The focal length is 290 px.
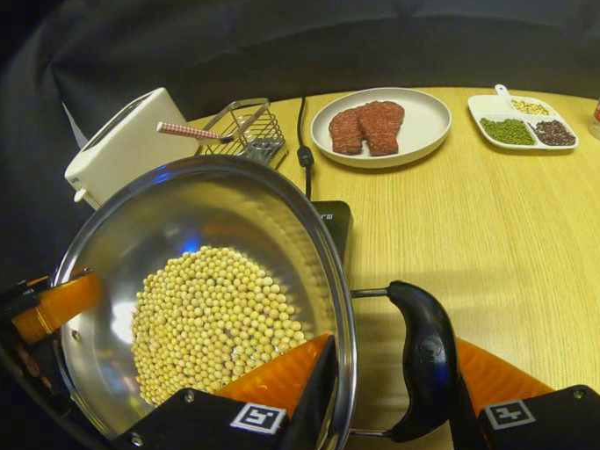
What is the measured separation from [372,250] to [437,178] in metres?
0.134

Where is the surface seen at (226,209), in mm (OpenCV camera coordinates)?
(-57, -13, 212)

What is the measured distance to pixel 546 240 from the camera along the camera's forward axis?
205mm

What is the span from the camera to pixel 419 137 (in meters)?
0.356

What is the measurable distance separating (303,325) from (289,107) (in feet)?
1.607

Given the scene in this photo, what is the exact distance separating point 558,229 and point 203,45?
700 mm

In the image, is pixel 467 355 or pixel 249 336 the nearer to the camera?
pixel 467 355

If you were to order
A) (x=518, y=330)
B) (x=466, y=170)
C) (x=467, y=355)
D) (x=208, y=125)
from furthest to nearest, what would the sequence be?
(x=208, y=125)
(x=466, y=170)
(x=518, y=330)
(x=467, y=355)

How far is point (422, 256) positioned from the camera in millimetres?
255

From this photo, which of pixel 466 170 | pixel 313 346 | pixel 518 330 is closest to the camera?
pixel 313 346

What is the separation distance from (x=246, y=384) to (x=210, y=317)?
0.382 feet

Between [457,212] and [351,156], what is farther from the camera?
[351,156]

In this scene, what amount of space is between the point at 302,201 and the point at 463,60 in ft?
1.584

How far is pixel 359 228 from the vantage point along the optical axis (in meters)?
0.303

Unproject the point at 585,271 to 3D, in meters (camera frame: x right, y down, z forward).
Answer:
(0.270, 0.055, 0.165)

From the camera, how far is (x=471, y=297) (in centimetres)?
21.0

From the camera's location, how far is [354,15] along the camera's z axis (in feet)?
1.159

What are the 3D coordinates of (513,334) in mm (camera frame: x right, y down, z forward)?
(172, 110, 171)

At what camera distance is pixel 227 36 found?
0.430m

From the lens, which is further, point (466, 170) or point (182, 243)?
point (466, 170)

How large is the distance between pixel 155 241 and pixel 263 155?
21.0 centimetres

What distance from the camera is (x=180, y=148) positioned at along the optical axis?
17.07 inches

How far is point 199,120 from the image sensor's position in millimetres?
630
